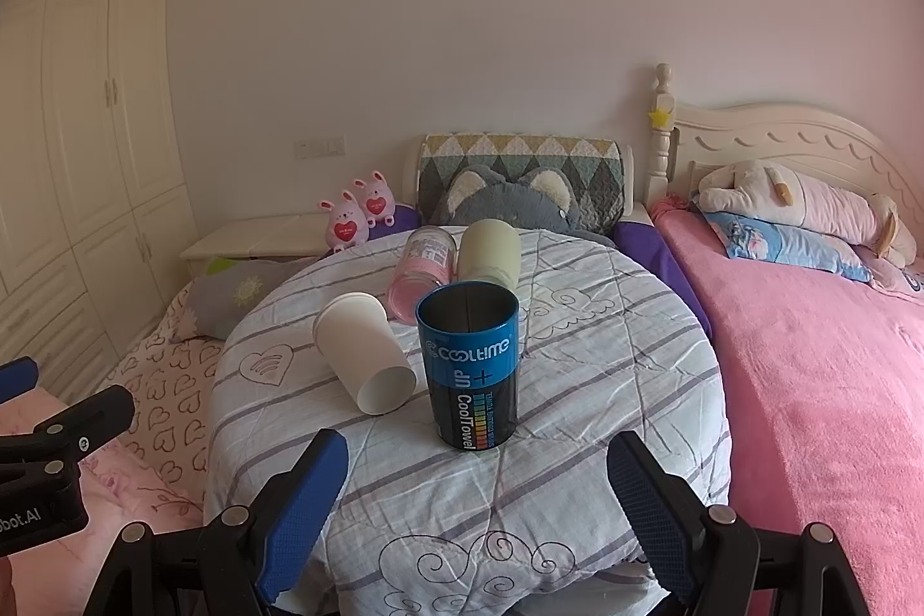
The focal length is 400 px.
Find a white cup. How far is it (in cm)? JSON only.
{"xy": [365, 353], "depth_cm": 30.3}
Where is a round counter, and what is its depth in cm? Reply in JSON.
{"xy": [611, 407], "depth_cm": 31.0}
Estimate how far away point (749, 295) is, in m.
0.748
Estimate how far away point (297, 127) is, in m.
1.394
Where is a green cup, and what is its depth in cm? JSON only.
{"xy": [490, 260], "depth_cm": 42.2}
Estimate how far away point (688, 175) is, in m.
1.179
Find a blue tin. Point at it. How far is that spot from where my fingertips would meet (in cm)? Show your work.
Where the fingertips would meet: at (478, 442), depth ≈ 12.9 cm
Blue tin: at (470, 366), depth ≈ 23.8 cm
Forward = object depth - fingertip depth = 23.8 - 12.9 = 10.9 cm
Right of the fingertips ≈ -0.3 cm
Down from the fingertips ≈ -1.7 cm
Straight-line distance = sqrt(forward^2 + right^2 + down^2) = sqrt(10.9^2 + (-0.3)^2 + (-1.7)^2) = 11.0 cm
